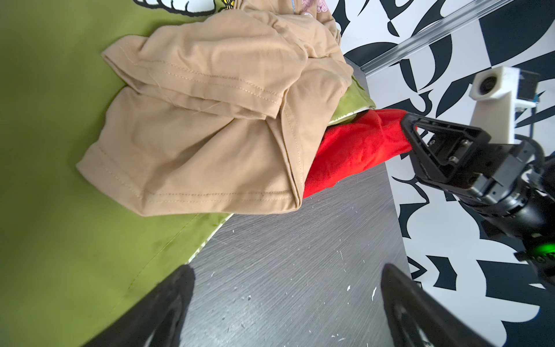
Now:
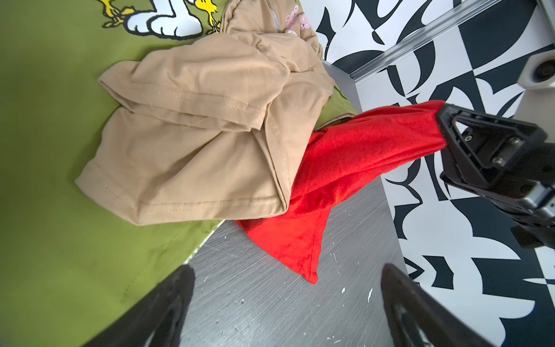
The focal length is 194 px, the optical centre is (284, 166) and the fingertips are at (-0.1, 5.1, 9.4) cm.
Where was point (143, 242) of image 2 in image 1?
[148, 234]
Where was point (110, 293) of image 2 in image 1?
[113, 287]
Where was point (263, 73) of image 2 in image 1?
[280, 55]
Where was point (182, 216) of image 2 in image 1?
[190, 208]
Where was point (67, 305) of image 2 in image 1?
[67, 300]
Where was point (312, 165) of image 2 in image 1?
[325, 160]
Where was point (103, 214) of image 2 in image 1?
[107, 202]
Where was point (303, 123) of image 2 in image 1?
[320, 115]
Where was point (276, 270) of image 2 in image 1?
[284, 266]
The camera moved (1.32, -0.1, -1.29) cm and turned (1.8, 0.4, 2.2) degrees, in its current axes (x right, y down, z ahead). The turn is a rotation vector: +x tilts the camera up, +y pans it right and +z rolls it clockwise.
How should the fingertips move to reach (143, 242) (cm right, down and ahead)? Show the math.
Match in image 1: (148, 234)
Lens distortion: small
Corrected for the turn = (148, 234) rotated by (-1.8, -0.4, -2.2) degrees = (147, 247)
Shift in y = 247 - 242 = 5 px, too small to triangulate
Depth ~ 16.4 cm
Right of the camera ~ -12.0 cm
Down from the camera ~ 6.0 cm
From the fingertips = (right, down, depth) - fingertips = (-12.0, 6.0, 16.4) - (-0.1, 5.1, 9.4) = (-11.9, 0.9, 7.0) cm
Between the fingers? no
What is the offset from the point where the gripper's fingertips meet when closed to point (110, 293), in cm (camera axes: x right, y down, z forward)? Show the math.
Match in image 1: (113, 287)
Lens distortion: small, but non-square pixels can throw off triangulation
Depth ~ 14.1 cm
Right of the camera ~ -12.7 cm
Down from the camera ~ 8.6 cm
From the fingertips = (right, down, depth) - fingertips = (-12.7, 8.6, 14.1) - (-0.1, 5.1, 9.4) = (-12.6, 3.5, 4.7) cm
Between the fingers? no
